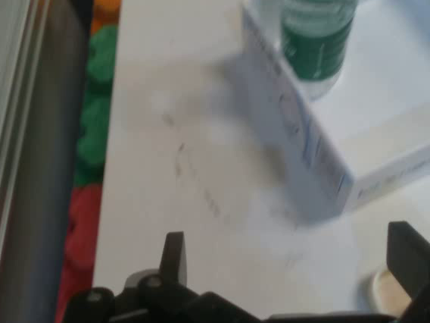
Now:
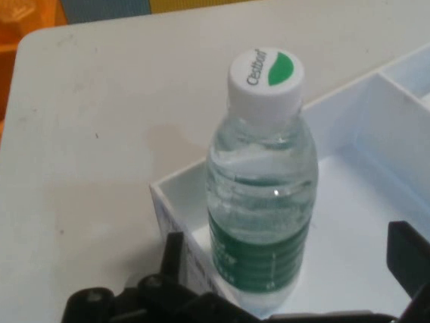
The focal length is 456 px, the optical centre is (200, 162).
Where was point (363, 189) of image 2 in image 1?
[406, 21]
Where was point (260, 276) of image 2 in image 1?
[310, 65]
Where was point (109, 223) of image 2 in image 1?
[204, 37]
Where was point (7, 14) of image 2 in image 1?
out of view
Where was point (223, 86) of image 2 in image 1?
out of view
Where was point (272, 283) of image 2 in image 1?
[318, 72]
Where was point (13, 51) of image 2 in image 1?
out of view
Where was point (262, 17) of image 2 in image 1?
out of view
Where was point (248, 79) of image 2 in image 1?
out of view
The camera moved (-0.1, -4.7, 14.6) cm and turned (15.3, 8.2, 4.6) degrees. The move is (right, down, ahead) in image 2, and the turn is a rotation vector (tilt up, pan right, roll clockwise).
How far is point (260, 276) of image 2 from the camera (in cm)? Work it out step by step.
In image 1: (310, 65)
Lens distortion: small
With the camera's turn undone = (310, 65) rotated by (-15.3, -8.2, -4.6) degrees = (238, 184)
Parallax in y = 184 - 276 = -92 px
Pixels from centre = 184 - 162 = 22 px
Depth = (focal length * move down - pixels from centre * move ahead) / parallax = (456 * (-4.7) - 22 * 14.6) / (-92) = (-2143.2 - 321.2) / (-92) = -2464.4 / (-92) = 26.8 cm
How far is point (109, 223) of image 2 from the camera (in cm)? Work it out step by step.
In image 1: (204, 37)
Lens distortion: small
With the camera's turn undone = (204, 37) rotated by (-15.3, -8.2, -4.6) degrees = (134, 164)
Parallax in y = 164 - 223 = -59 px
Pixels from centre = 164 - 162 = 2 px
Depth = (focal length * move down - pixels from centre * move ahead) / parallax = (456 * (-4.7) - 2 * 14.6) / (-59) = (-2143.2 - 29.2) / (-59) = -2172.4 / (-59) = 36.8 cm
